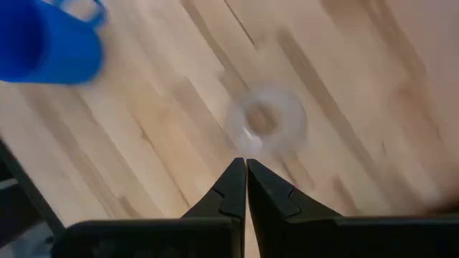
Looking down the gripper's axis, the fingertips are behind the handle by 0.219m.
The bright blue handled mug is positioned to the gripper's left.
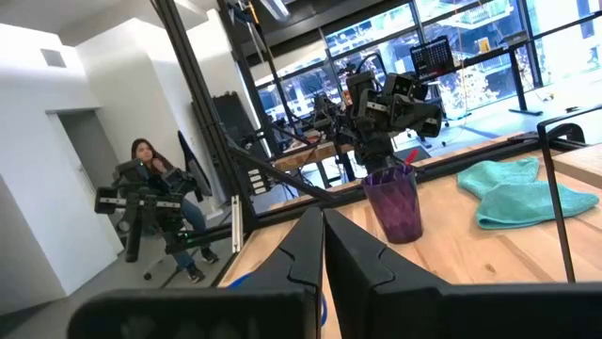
Looking down the gripper's axis, the fingertips are behind the purple tumbler by 0.345m.
The purple tumbler is positioned to the gripper's right.
